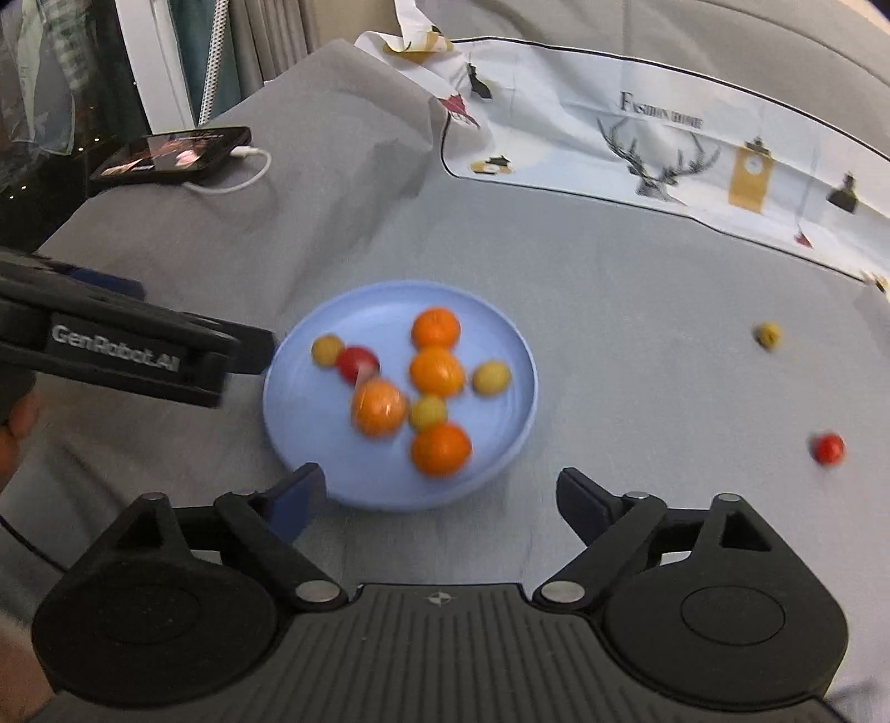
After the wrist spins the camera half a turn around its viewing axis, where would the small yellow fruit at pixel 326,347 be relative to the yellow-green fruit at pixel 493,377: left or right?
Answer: right
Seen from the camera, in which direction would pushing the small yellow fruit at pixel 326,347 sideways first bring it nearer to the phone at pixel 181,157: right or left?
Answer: left
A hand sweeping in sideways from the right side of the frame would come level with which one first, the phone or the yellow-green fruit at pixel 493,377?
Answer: the yellow-green fruit
